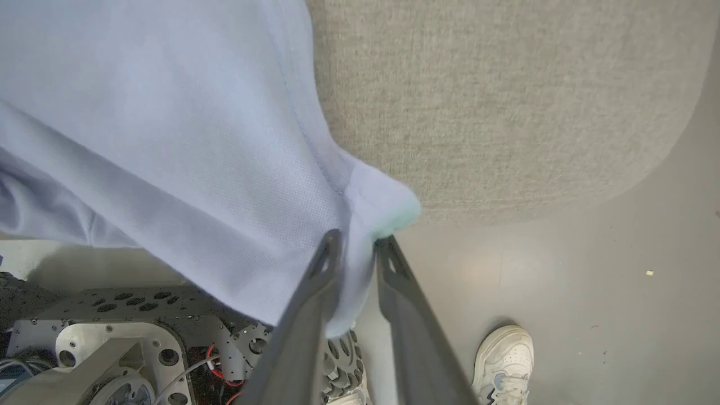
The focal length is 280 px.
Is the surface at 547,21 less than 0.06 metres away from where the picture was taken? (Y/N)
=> N
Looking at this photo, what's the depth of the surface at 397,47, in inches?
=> It's about 4.7 inches away.
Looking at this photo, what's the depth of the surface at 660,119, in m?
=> Roughly 0.143 metres from the viewpoint.
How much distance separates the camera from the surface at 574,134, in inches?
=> That's 5.8 inches.
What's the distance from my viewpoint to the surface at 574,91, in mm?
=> 135 millimetres.
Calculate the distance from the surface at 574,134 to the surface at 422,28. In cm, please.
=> I get 10.2 centimetres.
